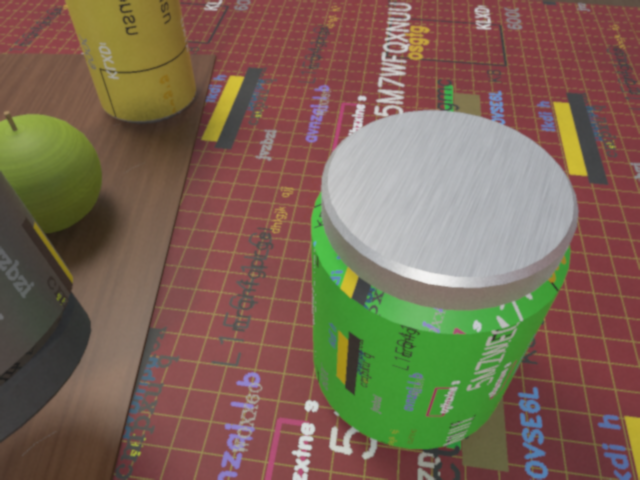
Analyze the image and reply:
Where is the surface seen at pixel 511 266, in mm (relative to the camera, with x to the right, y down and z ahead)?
(53, 7, 154)

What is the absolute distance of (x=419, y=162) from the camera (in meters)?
0.183

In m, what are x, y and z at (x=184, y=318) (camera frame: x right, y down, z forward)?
(-0.068, 0.039, 0.278)

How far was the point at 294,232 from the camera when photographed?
1.038 ft

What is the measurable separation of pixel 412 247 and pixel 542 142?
253mm

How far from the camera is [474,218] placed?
16.6cm

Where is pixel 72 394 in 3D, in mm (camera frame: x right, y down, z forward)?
(-110, 69, 248)

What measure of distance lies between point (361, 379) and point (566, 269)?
79 mm

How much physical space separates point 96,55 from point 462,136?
25.0cm

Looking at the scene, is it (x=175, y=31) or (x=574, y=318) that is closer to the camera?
(x=574, y=318)

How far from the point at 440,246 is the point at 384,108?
0.255m

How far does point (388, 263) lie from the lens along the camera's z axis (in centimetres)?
15.6

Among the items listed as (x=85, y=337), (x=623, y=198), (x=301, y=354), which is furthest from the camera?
(x=623, y=198)

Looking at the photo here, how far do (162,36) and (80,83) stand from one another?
10.8 centimetres

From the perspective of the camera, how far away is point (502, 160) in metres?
0.184

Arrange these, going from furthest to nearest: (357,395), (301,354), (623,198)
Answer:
1. (623,198)
2. (301,354)
3. (357,395)

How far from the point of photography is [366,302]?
169 mm

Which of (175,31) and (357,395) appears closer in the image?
(357,395)

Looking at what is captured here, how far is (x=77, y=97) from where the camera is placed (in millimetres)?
399

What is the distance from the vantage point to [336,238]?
0.169 m

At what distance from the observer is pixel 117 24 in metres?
0.322

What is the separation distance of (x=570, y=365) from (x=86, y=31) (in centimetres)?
32.1

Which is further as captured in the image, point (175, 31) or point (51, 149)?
point (175, 31)
